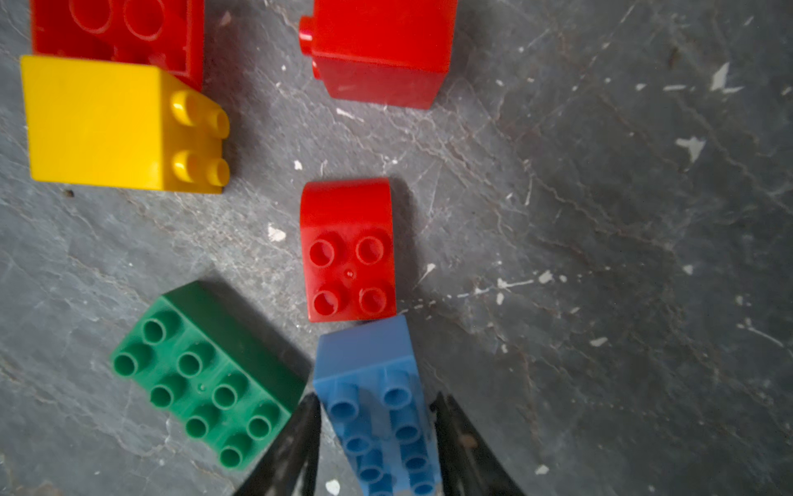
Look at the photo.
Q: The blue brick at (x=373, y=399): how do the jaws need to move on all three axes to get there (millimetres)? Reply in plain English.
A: The hand-frame displacement from the fingertips to the blue brick at (x=373, y=399) is 3 mm to the left, 11 mm up and 6 mm back.
